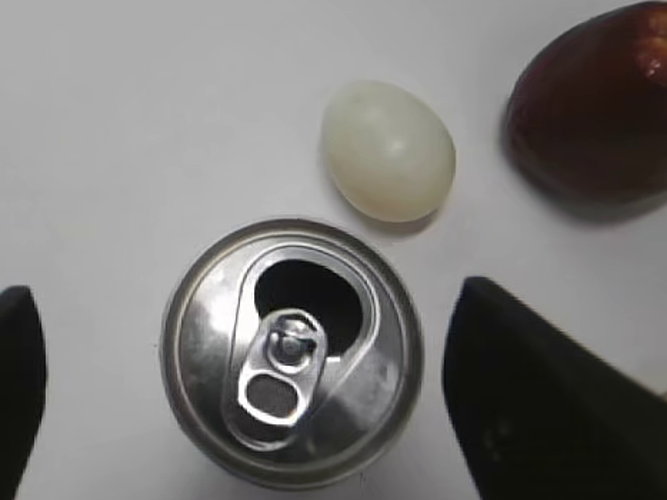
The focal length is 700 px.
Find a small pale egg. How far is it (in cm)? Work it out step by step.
Pixel: (387, 152)
Edges: (332, 99), (440, 207)
Apparent span = sqrt((440 - 332)**2 + (207 - 99)**2) = 153 px
Actual span ~ 5.2 cm
Distance = focal length * actual span / apparent span = 700 * 5.2 / 153 = 23.8 cm
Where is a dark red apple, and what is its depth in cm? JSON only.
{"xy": [612, 99], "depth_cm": 21.1}
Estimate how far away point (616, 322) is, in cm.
24.9
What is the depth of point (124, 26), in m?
0.291
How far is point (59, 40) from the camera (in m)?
0.292
